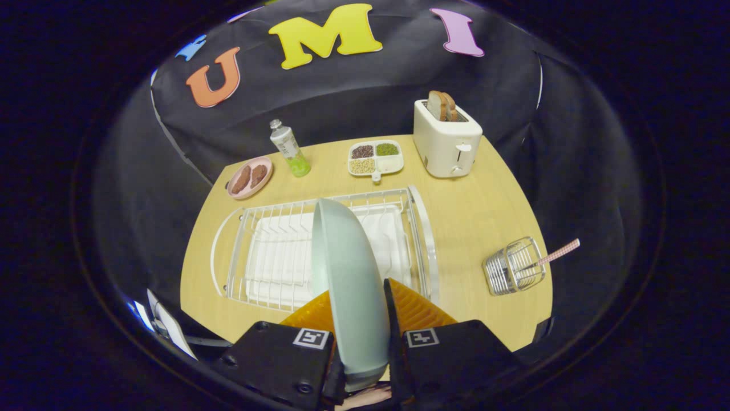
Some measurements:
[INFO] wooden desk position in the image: x=468, y=217
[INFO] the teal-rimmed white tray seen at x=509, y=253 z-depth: not visible
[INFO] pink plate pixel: x=250, y=178
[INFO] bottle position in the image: x=289, y=149
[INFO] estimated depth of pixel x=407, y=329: 3 in
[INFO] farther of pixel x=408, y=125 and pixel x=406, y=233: pixel x=408, y=125
